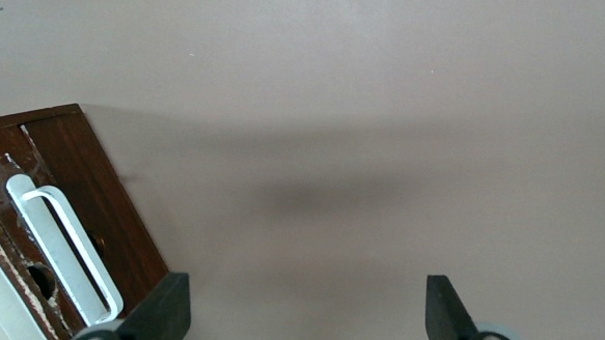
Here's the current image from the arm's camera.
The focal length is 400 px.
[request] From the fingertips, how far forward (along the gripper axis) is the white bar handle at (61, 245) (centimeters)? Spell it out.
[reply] twenty-six centimetres
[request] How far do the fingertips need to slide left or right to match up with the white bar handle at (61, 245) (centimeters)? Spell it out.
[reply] twenty-eight centimetres left
